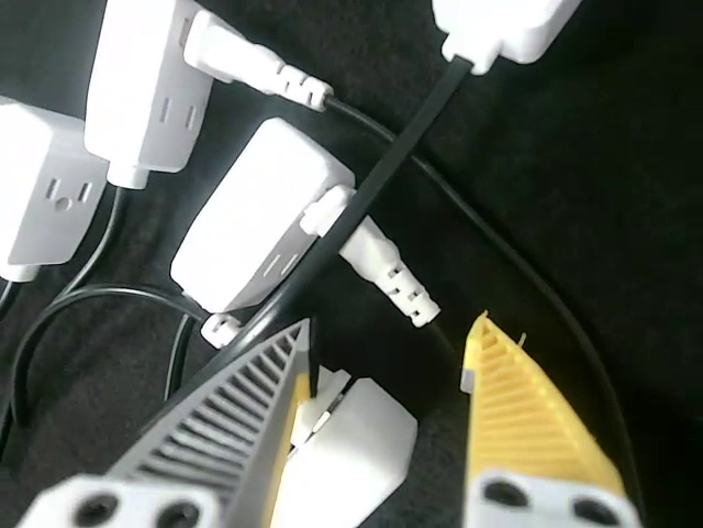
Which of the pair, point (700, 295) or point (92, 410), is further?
point (92, 410)

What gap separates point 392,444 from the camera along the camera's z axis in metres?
0.121

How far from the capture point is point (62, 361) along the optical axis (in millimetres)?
179

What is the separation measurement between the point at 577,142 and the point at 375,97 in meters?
0.052

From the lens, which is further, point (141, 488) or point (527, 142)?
point (527, 142)

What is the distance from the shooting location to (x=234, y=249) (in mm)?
121

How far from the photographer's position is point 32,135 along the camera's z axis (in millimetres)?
141

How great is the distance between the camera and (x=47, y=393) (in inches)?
7.15

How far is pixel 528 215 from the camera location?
123 mm

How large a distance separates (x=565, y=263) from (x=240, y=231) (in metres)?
0.079

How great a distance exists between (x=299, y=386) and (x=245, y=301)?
2.9 cm

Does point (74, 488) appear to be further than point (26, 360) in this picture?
No

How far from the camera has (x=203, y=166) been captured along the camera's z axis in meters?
0.155

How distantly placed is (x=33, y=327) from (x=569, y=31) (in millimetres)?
180

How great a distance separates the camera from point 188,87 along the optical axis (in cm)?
13.9

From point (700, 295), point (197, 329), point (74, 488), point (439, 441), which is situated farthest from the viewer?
point (197, 329)

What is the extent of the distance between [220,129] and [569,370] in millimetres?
118

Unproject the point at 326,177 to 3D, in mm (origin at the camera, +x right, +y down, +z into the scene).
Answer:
(-3, -19, 116)

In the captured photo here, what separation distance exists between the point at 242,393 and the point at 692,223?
0.104 meters

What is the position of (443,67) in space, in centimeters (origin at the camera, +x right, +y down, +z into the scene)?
(2.7, -4.9, 13.0)

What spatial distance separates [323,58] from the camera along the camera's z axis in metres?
0.141

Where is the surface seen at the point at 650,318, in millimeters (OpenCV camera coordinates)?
(71, 14, 115)

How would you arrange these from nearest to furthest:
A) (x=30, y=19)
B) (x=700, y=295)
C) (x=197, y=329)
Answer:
(x=700, y=295) < (x=197, y=329) < (x=30, y=19)
